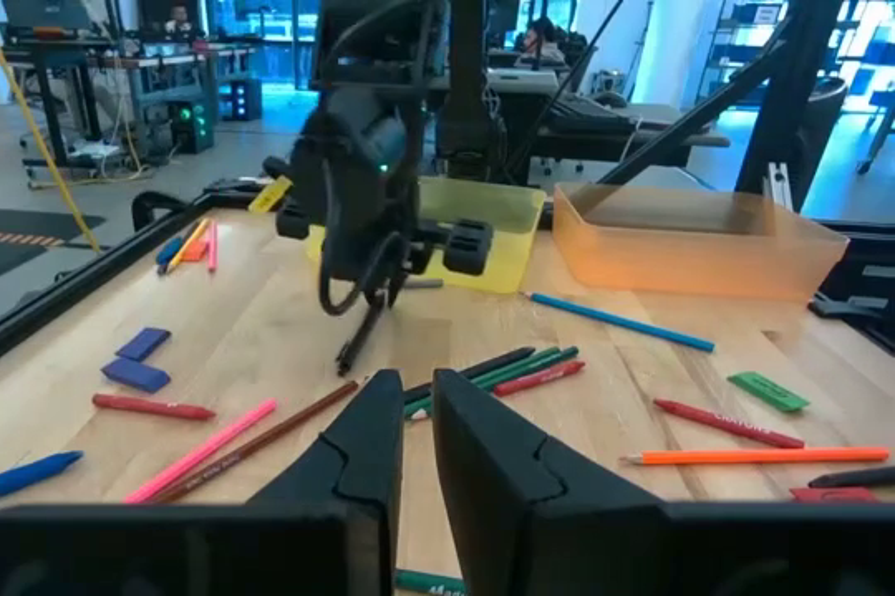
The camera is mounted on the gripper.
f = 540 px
Which direction, right or left, do you sweep the blue eraser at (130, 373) to get it closer to the gripper, as the camera sees it?

right

Which way should the blue eraser slide to get closer to the centre of the photo, right or left?

right

